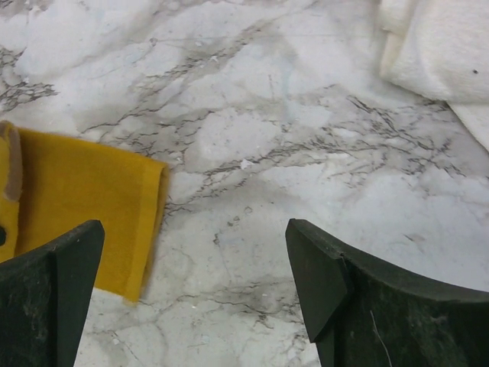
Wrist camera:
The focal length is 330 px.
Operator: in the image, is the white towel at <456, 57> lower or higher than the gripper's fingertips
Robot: Higher.
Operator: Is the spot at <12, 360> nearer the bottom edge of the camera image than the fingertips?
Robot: Yes.
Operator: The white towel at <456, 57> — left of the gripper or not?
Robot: No.
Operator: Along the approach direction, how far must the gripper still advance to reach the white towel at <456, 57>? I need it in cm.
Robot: 11.3 centimeters.
